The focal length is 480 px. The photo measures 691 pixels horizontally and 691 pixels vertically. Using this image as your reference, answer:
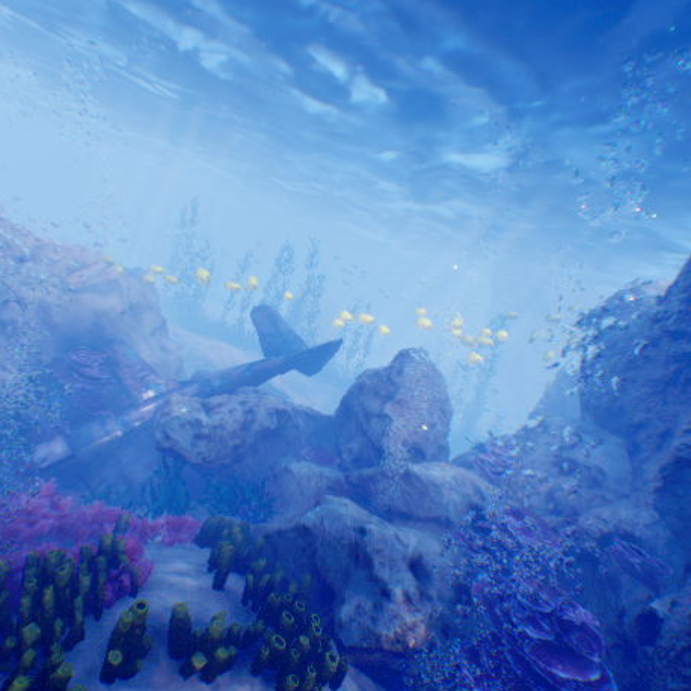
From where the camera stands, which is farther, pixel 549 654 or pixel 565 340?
pixel 565 340

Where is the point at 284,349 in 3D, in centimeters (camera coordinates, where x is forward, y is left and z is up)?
(1619, 213, -16)

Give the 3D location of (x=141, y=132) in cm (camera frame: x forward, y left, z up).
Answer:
(4012, 1744, 1799)

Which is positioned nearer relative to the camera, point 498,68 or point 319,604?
point 319,604

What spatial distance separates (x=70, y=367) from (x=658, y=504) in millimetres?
12944

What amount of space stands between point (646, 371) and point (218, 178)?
51.3 metres

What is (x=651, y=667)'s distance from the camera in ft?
17.3

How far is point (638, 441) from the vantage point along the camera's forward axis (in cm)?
991

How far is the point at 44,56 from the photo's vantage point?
2652 centimetres

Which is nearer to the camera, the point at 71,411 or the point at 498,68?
the point at 71,411

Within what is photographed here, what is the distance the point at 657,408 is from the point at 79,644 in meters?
10.0

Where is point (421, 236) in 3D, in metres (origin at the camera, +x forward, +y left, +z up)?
(46.05, -6.85, 10.07)

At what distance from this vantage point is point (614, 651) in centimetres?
645

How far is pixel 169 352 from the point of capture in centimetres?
1575

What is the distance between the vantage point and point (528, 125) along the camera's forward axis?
16.3 m

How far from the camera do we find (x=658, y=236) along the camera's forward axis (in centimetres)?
2342

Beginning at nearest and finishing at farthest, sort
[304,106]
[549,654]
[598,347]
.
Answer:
[549,654], [598,347], [304,106]

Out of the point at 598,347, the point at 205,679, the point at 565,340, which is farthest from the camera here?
the point at 565,340

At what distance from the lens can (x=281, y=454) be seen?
41.2ft

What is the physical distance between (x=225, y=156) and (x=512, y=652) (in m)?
39.4

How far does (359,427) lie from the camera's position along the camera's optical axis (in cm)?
1188

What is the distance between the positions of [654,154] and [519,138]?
4.03 metres

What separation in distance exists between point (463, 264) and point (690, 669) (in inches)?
2133
